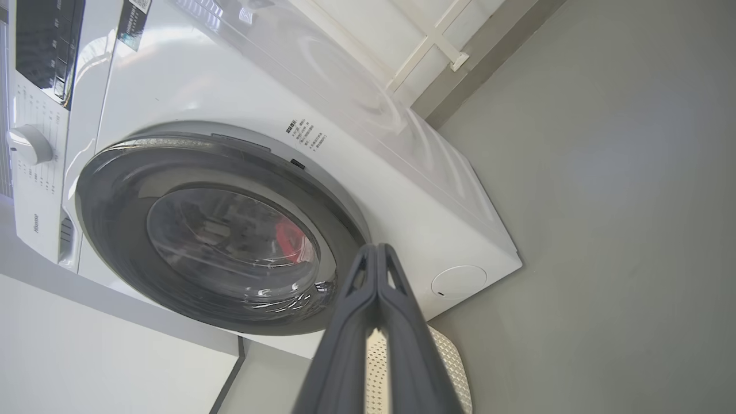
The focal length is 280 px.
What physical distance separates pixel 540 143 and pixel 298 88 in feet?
1.861

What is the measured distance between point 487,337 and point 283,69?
1.783 ft

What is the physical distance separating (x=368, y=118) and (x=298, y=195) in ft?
0.567

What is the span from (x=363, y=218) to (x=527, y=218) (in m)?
0.363

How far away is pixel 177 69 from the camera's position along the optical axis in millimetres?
305

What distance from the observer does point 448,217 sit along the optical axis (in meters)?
0.425

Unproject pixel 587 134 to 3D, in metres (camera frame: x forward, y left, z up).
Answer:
(0.546, -0.438, 0.141)

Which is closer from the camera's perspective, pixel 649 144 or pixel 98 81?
pixel 98 81

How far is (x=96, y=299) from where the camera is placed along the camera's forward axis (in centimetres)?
125.3

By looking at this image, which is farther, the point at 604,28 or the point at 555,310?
the point at 604,28

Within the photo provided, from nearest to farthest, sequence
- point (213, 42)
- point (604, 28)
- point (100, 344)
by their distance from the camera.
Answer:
1. point (213, 42)
2. point (604, 28)
3. point (100, 344)

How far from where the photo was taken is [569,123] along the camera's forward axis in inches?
23.48

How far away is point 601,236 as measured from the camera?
1.420 ft

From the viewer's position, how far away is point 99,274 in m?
0.508

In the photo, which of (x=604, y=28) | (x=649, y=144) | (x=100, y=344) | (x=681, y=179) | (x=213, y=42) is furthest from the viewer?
(x=100, y=344)

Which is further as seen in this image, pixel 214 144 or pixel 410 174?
pixel 410 174

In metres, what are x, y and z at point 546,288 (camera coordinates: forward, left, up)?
(0.464, -0.300, -0.139)

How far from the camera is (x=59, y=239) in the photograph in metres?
0.460

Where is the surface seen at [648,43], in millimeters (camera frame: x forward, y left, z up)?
(526, -562, 325)

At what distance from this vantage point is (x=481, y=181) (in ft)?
2.399

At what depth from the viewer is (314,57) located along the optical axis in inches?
17.41

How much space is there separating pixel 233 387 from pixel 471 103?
5.917 feet

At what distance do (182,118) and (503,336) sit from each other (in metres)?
0.589
